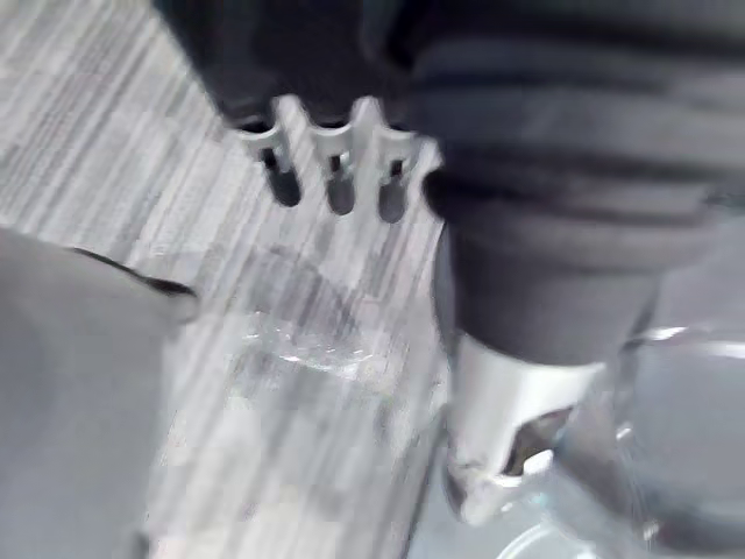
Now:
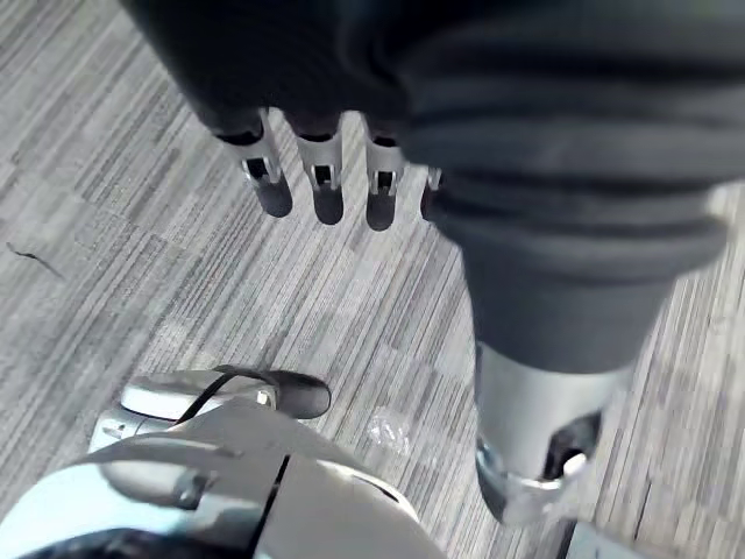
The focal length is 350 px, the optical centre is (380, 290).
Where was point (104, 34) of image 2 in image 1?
out of view
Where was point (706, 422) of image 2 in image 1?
hidden
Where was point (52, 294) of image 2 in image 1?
out of view
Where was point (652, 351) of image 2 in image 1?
hidden
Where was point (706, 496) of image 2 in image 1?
hidden
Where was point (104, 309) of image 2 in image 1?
out of view
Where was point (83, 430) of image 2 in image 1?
out of view
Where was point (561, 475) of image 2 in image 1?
moved
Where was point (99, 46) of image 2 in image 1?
out of view
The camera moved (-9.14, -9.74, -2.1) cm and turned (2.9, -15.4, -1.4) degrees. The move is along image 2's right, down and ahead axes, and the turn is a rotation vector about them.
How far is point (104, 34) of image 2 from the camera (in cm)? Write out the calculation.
Match in image 1: out of view, so can't triangulate
Depth by eye ≈ 57.3 cm
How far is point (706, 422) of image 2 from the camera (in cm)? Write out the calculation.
Match in image 1: hidden, so can't triangulate
Depth by eye ≈ 72.0 cm
